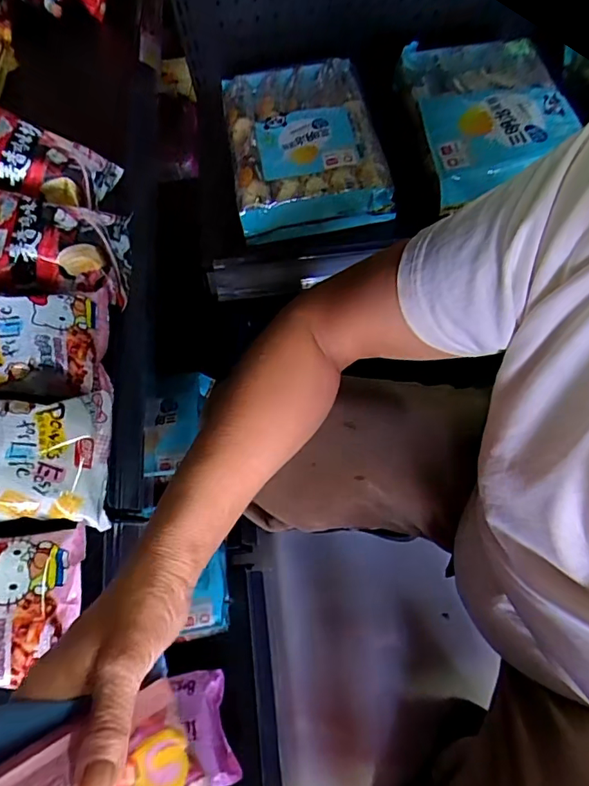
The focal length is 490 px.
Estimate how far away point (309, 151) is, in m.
0.617
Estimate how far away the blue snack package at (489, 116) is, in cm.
63.0
